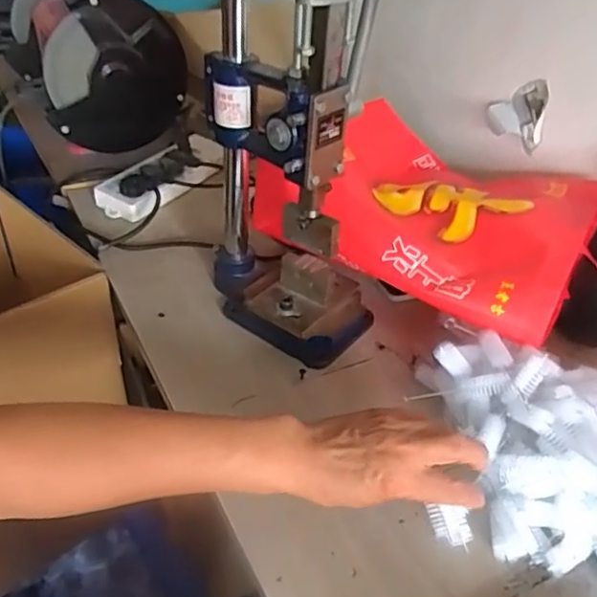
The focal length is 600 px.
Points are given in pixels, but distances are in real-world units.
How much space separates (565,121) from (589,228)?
24.5 centimetres

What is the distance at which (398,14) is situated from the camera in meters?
1.15

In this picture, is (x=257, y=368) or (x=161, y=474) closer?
(x=161, y=474)

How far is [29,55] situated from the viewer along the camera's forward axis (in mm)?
1106

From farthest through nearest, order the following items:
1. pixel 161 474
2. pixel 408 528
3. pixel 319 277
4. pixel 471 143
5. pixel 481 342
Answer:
pixel 471 143
pixel 319 277
pixel 481 342
pixel 408 528
pixel 161 474

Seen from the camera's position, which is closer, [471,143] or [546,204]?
[546,204]

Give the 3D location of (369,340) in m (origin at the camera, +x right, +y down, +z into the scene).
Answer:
(0.084, 0.050, 0.699)

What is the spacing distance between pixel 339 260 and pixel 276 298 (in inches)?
3.93

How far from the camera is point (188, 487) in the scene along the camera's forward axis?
1.466 ft

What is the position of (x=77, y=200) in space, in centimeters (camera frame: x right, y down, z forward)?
(-32.9, -14.4, 90.0)

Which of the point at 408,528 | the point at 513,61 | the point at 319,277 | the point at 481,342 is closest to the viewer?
the point at 408,528

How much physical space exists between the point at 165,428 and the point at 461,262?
0.39 meters

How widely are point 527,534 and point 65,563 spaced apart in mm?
870

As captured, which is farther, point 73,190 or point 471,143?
point 471,143

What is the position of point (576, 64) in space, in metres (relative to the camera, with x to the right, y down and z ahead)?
(0.375, -0.314, 0.819)

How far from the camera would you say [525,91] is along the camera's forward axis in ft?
2.93

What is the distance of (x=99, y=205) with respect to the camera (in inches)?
34.53

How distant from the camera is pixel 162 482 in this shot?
43.9 cm

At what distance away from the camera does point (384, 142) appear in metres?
0.92

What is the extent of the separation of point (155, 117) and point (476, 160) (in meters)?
0.55

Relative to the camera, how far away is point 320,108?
1.730 ft

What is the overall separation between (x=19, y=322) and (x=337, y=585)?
0.44m

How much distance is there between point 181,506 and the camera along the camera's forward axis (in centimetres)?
114.6
